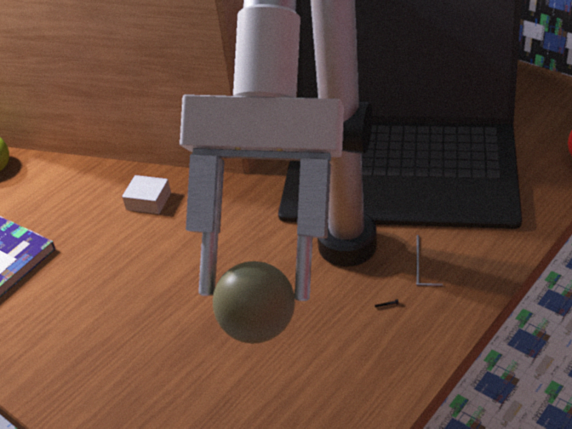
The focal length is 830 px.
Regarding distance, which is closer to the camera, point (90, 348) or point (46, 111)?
point (90, 348)

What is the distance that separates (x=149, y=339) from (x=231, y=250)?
0.162m

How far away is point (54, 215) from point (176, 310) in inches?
10.27

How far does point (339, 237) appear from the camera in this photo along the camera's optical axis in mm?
1003

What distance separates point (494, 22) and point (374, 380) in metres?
0.540

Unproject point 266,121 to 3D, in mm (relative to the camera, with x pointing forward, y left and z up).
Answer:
(662, 15, 74)

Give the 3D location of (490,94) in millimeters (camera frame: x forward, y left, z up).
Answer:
(1166, -290, 171)

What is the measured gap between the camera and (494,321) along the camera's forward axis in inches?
36.75

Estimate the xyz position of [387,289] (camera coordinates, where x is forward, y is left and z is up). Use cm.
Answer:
(98.3, -12.1, -9.0)

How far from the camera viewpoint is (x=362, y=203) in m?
0.982

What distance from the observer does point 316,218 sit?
0.656 m

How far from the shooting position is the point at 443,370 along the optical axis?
89.0 cm

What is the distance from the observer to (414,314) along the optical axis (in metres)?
0.951

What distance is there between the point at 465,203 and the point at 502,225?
0.058 metres

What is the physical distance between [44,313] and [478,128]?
637mm

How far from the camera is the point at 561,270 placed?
2.054 meters

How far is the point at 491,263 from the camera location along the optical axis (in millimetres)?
998

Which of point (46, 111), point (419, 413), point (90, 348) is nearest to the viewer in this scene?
point (419, 413)

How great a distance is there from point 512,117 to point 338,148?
1.953ft

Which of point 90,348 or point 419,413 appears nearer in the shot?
point 419,413

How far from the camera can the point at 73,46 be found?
1095 mm

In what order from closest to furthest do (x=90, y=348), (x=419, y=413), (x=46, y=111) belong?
(x=419, y=413) < (x=90, y=348) < (x=46, y=111)
